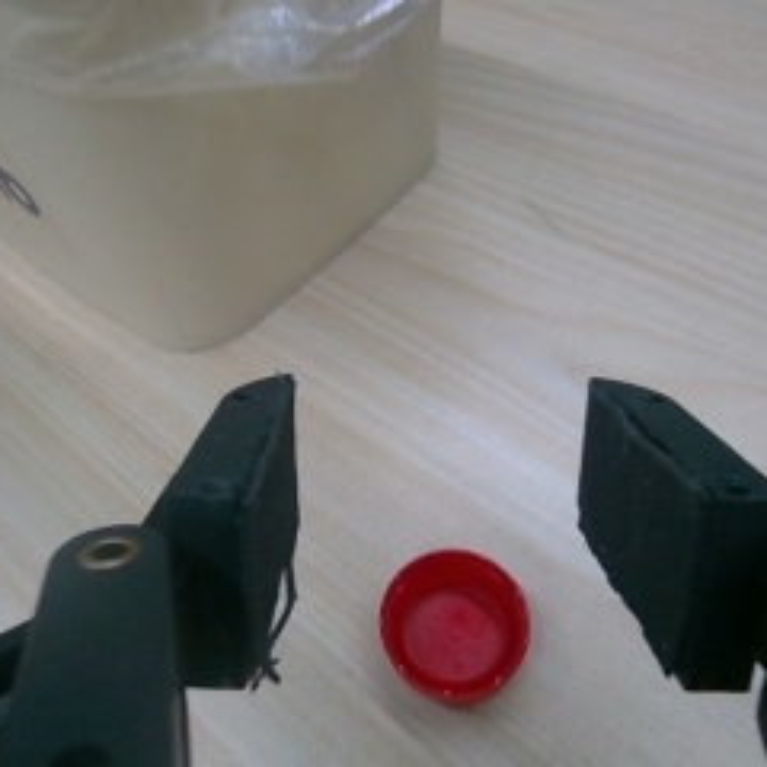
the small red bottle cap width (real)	3 cm.
